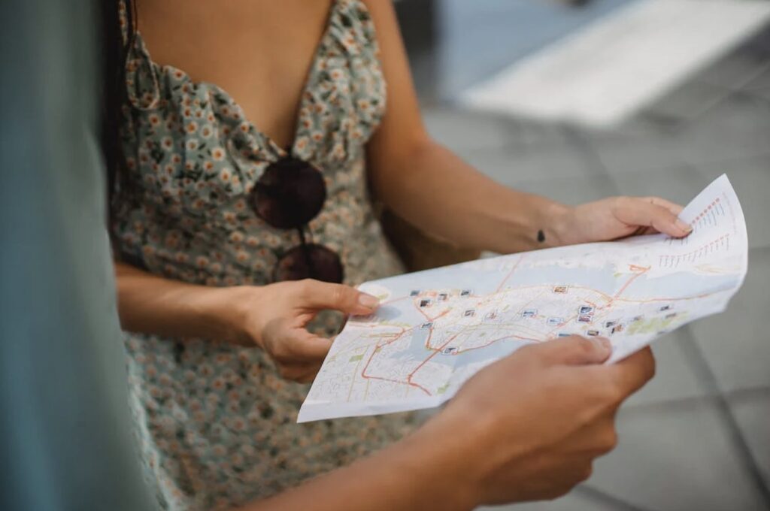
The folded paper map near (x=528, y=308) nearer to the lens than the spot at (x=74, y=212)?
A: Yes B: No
B
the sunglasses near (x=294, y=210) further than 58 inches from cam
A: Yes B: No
B
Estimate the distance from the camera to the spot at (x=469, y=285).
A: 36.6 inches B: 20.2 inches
A
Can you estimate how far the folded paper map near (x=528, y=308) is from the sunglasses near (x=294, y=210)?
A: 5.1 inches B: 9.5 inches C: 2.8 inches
B
